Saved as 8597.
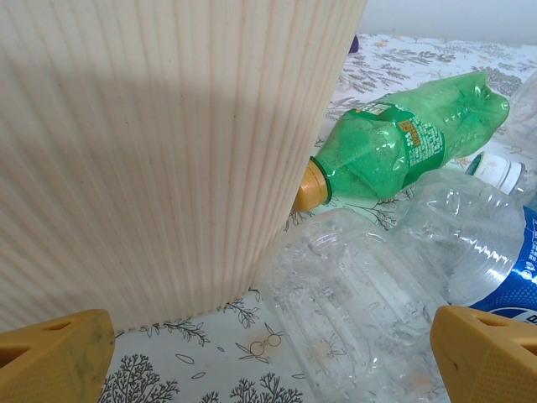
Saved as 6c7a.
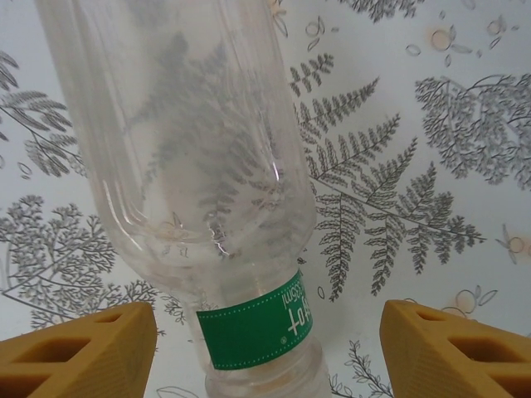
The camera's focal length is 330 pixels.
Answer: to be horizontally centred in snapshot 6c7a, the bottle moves right.
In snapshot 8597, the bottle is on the right.
